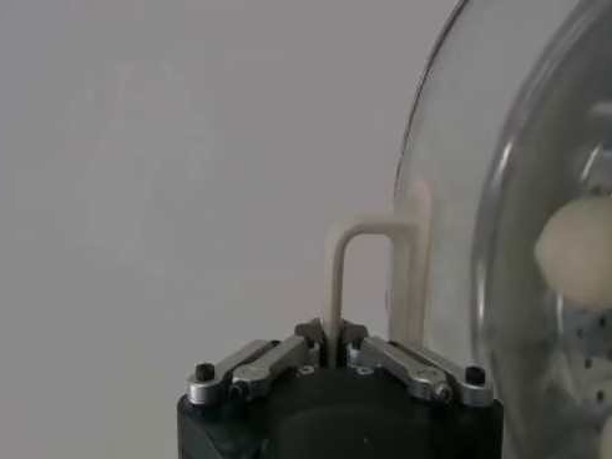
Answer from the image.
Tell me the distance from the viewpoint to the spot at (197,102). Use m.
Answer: approximately 0.47 m
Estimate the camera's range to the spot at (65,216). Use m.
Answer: approximately 0.52 m
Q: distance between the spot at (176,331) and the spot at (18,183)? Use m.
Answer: approximately 0.28 m
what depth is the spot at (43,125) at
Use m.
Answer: approximately 0.51 m
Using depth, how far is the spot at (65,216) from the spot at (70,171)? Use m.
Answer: approximately 0.06 m
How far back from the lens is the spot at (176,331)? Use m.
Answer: approximately 0.53 m
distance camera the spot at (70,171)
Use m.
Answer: approximately 0.51 m
